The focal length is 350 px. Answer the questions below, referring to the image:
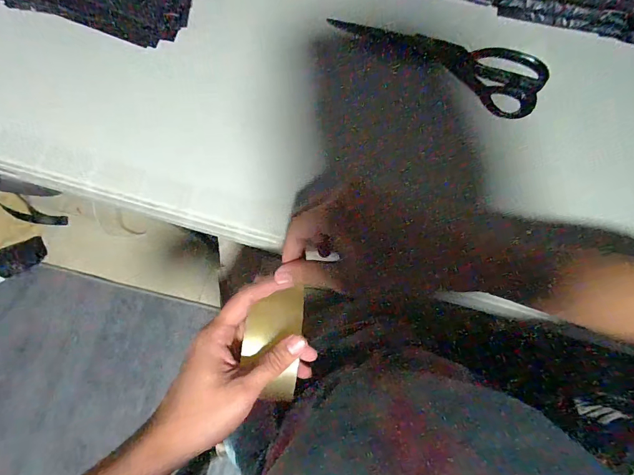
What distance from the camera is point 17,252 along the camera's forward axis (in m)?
1.047

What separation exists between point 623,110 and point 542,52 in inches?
5.96

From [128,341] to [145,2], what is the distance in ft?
3.082

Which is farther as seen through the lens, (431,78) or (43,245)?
(43,245)

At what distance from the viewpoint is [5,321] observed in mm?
1012

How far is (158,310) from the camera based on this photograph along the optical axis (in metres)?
1.021

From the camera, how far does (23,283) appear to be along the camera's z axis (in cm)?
103.6

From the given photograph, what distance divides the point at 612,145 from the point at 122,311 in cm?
118.1

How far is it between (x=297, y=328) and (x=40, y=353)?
107.2 centimetres

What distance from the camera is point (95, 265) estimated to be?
3.498ft

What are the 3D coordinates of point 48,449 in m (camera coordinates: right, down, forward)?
(-0.743, 0.587, 0.967)

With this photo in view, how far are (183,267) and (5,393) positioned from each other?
23.15 inches

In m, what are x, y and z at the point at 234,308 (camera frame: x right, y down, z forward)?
(-0.066, 0.058, 0.281)

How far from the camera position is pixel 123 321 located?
1.031m

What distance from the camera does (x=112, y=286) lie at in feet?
3.377

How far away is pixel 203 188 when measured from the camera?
0.350m

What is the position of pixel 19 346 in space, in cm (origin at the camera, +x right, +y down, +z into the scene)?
(-85.3, 31.4, 99.9)

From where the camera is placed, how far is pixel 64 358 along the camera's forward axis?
3.313 feet

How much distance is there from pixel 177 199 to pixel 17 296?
3.406ft

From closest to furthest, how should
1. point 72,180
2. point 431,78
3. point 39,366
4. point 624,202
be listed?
point 72,180 → point 431,78 → point 624,202 → point 39,366

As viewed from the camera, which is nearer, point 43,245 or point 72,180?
point 72,180

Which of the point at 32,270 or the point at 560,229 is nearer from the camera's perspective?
the point at 560,229

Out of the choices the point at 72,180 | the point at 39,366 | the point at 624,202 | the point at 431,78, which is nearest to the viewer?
the point at 72,180
